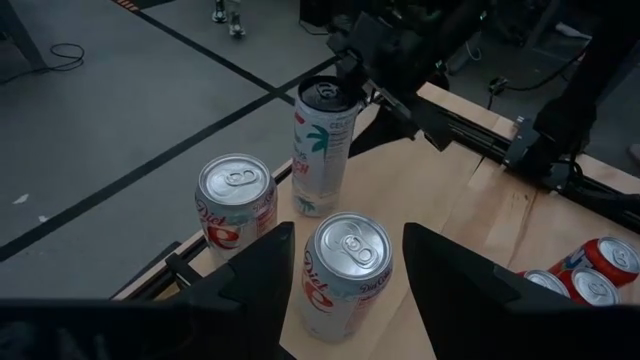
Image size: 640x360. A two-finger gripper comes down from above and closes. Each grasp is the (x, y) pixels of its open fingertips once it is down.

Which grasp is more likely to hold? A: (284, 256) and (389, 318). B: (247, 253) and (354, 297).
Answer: A

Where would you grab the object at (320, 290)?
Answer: [[293, 246], [400, 289]]

